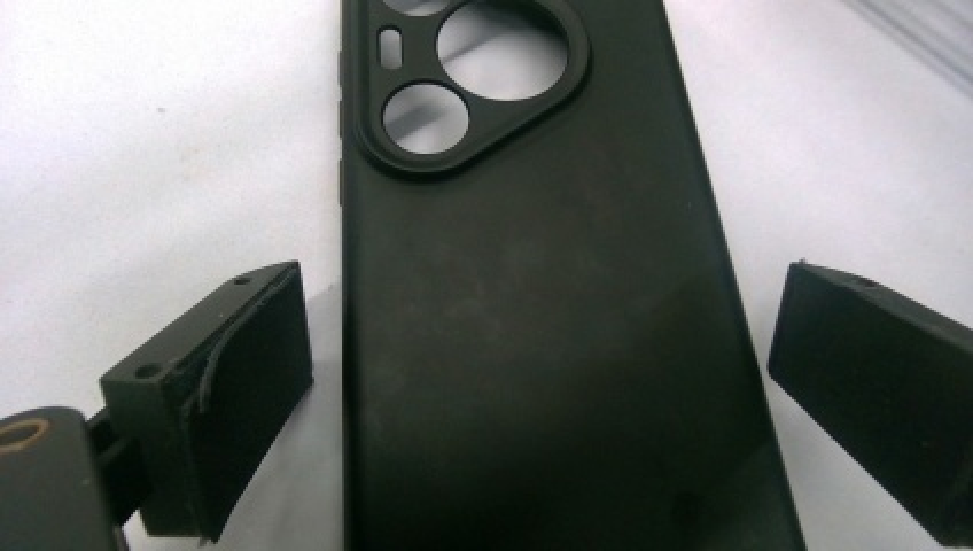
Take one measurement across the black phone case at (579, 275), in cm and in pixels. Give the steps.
Physical size: about 7.4 cm
Endpoints: (345, 275), (733, 275)
Apparent size = 733 - 345 = 388 px
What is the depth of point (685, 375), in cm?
8.9
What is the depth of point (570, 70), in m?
0.11
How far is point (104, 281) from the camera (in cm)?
9.8
